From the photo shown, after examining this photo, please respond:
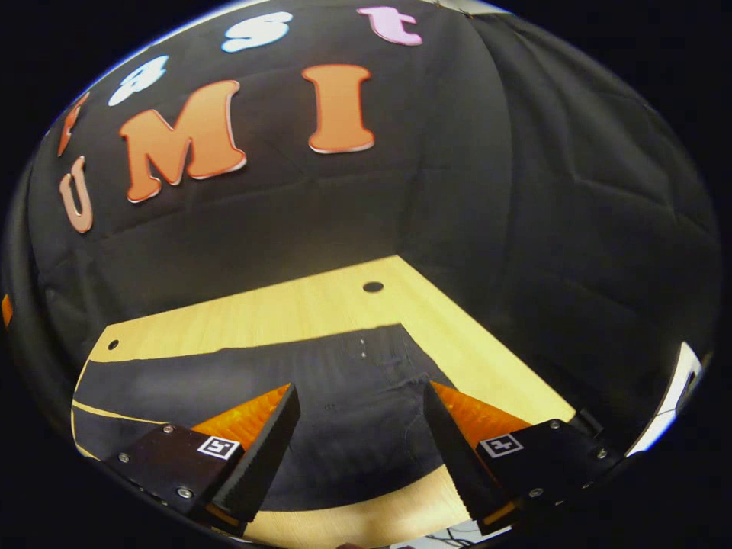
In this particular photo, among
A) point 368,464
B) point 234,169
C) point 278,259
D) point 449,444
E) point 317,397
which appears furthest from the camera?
point 278,259

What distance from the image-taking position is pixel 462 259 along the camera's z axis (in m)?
0.783

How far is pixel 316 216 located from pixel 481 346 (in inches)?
20.63

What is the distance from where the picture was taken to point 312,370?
38.1cm

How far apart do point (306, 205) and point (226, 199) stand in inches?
8.18

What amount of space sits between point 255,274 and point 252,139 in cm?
41.1

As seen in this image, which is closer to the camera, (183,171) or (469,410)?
(469,410)

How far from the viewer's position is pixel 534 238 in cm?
56.8

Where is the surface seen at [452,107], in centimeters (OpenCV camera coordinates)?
(26.7, -57.3, 54.1)

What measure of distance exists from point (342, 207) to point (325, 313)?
32.2 cm

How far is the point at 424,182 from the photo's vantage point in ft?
2.225

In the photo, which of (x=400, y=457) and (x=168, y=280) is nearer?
(x=400, y=457)

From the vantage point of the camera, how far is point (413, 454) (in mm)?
216

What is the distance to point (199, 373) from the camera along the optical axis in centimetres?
36.2

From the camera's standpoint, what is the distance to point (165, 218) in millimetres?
444

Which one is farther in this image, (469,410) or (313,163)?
(313,163)

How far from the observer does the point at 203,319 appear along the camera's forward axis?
0.542 meters

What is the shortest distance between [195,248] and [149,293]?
251 millimetres

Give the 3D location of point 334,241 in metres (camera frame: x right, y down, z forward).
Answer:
(-0.089, -0.107, 0.681)

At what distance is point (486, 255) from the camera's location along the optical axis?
0.712 metres

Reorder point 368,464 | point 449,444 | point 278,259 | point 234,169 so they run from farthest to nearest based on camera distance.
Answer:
point 278,259
point 234,169
point 368,464
point 449,444

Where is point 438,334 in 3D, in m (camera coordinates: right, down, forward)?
(0.143, 0.133, 0.455)
